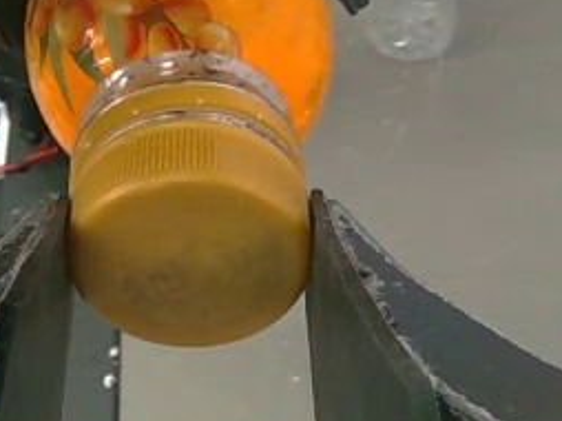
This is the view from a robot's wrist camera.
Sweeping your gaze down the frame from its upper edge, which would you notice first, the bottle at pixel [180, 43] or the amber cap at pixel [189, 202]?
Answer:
The bottle
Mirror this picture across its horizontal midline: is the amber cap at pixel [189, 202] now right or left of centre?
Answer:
Left
